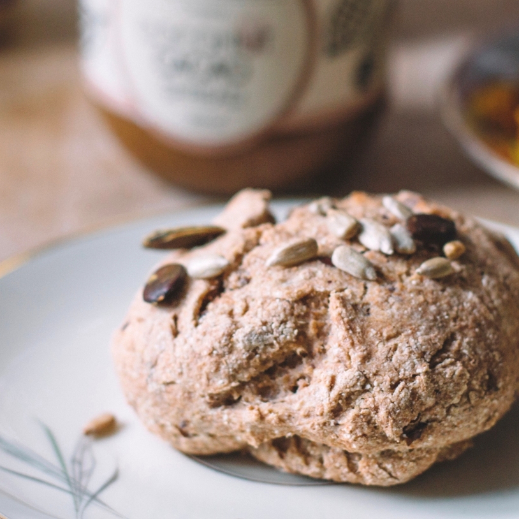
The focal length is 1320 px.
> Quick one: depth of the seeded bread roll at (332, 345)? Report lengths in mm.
246 millimeters
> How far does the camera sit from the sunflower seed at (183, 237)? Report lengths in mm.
268 millimeters
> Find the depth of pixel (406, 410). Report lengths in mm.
241 millimeters
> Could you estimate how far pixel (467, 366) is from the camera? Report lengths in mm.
245 millimeters
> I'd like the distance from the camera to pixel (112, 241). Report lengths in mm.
317 millimeters
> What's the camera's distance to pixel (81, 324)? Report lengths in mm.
294 millimeters
